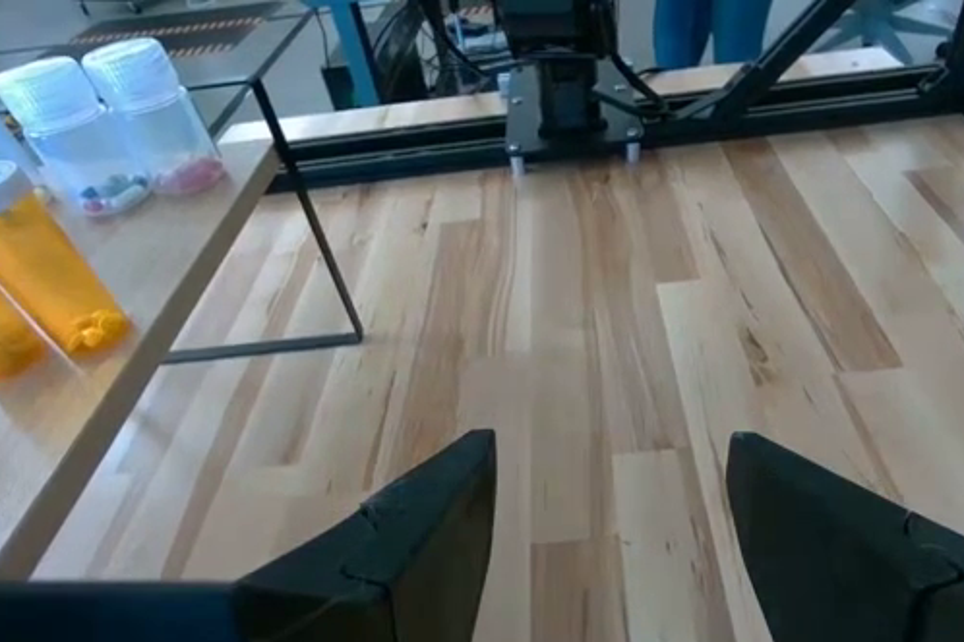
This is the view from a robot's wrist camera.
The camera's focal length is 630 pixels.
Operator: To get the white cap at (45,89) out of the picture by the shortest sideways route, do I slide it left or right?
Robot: Left.
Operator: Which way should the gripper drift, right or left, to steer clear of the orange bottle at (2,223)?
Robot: Right.
